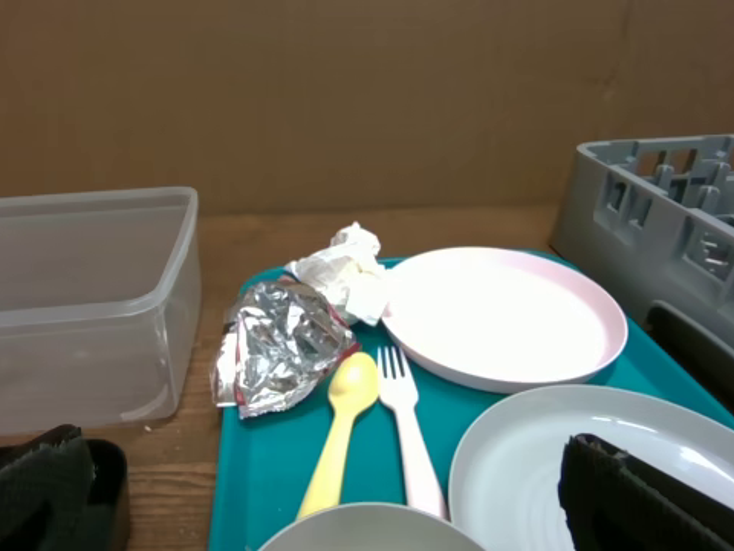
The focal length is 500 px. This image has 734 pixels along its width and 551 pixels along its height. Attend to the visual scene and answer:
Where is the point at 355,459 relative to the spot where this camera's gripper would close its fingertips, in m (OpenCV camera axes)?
(0.001, 0.073, 0.193)

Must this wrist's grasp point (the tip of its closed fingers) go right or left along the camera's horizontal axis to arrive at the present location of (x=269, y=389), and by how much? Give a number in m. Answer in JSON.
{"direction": "left", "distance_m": 0.052}

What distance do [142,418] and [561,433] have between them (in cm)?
25.9

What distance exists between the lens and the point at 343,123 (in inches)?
22.44

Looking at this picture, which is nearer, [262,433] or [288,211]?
[262,433]

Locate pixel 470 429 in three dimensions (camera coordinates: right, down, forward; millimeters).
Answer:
(57, 87, 285)

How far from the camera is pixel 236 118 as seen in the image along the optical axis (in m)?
0.56

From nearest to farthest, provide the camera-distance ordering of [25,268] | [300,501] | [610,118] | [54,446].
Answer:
1. [54,446]
2. [300,501]
3. [25,268]
4. [610,118]

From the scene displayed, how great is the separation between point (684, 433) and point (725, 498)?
0.120 ft

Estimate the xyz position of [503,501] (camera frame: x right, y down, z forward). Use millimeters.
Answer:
(72, 119, 267)

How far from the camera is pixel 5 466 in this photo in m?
0.07

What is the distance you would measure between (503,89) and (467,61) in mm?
54

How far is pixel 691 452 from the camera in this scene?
11.63 inches

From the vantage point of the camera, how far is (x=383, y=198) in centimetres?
62.1

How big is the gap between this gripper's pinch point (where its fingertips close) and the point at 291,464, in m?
0.21

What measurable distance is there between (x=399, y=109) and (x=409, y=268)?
0.736 ft

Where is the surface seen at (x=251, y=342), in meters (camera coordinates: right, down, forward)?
(-0.076, 0.044, 0.322)

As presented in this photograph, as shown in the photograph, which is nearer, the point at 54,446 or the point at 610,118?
the point at 54,446

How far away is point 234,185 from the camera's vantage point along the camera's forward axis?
0.60 m

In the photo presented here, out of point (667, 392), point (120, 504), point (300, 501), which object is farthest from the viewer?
point (667, 392)

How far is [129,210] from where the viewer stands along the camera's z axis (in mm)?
389

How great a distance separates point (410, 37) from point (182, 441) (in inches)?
17.82

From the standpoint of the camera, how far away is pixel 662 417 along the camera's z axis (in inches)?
12.01

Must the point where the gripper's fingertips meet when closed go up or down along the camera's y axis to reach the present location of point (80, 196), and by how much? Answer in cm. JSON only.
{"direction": "up", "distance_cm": 9.9}

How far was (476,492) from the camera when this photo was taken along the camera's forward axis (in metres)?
0.27

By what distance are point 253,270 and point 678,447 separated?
363 millimetres

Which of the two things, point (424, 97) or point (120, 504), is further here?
point (424, 97)
